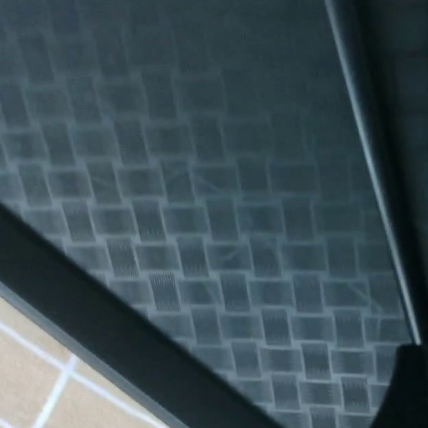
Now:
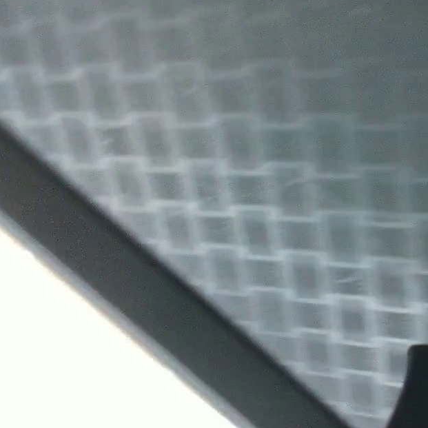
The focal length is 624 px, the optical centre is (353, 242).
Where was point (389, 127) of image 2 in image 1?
[251, 123]
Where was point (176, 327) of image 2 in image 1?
[79, 314]
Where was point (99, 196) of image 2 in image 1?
[7, 199]
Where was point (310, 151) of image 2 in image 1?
[190, 146]
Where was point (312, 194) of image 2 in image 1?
[194, 182]
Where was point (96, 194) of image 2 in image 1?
[3, 197]
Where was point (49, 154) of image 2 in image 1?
out of view
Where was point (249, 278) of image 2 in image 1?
[144, 262]
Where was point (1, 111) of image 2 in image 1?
out of view
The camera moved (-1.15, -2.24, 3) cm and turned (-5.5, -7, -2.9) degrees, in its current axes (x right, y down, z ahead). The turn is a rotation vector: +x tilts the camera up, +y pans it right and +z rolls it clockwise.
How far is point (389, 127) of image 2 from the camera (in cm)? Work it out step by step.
Same point in image 1: (251, 123)
Lens distortion: small
Corrected for the turn = (251, 123) rotated by (5.5, 7, 2.9) degrees = (334, 58)
Disparity in y = 58 - 127 = -69 px
Pixels from centre = 58 - 242 = -184 px
Depth = (focal length * move down - pixels from centre * move ahead) / disparity = (624 * (-2.24) - (-184) * 3) / (-69) = (-1397.76 - (-552)) / (-69) = -845.76 / (-69) = 12.3 cm
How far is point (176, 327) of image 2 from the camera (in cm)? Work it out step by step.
Same point in image 1: (79, 314)
Lens distortion: small
Corrected for the turn = (79, 314) rotated by (5.5, 7, 2.9) degrees = (165, 241)
Disparity in y = 241 - 327 = -86 px
Pixels from centre = 241 - 242 = -1 px
Depth = (focal length * move down - pixels from centre * move ahead) / disparity = (624 * (-2.24) - (-1) * 3) / (-86) = (-1397.76 - (-3)) / (-86) = -1394.76 / (-86) = 16.2 cm
